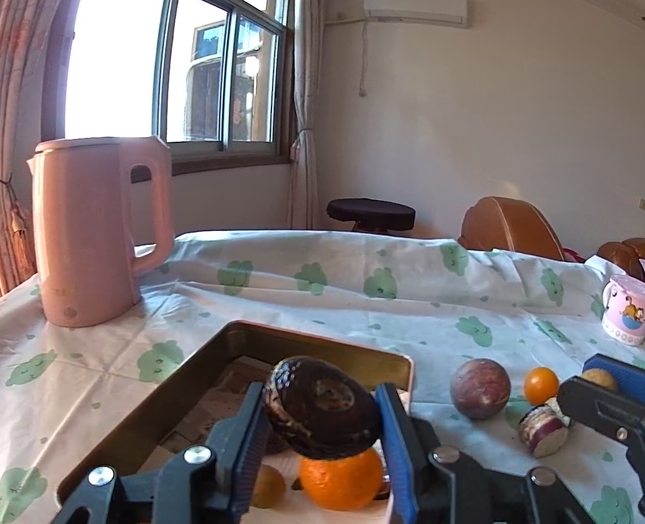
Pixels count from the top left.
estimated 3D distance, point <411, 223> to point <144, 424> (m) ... 2.12
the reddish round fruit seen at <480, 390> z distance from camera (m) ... 0.21
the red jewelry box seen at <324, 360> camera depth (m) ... can't see any red jewelry box
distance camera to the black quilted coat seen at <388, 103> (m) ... no black quilted coat in view
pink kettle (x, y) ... <94, 231>
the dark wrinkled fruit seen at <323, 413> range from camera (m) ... 0.09
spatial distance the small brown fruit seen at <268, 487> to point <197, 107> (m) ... 1.80
